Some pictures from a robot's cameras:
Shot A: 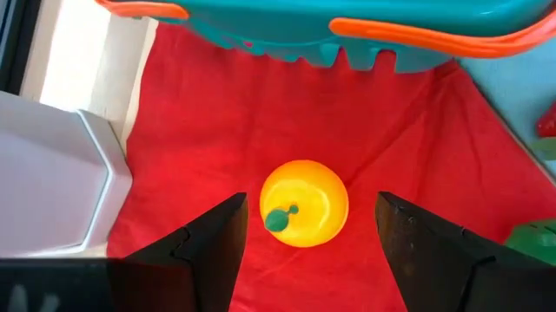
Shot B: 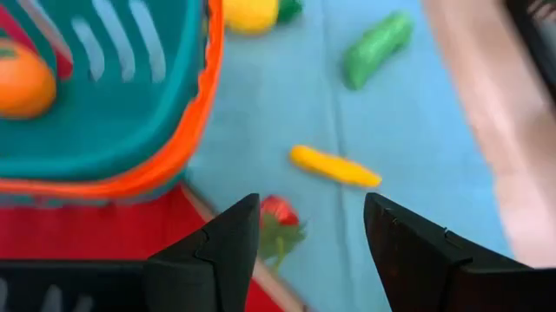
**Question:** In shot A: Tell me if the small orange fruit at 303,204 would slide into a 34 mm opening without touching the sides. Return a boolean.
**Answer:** False

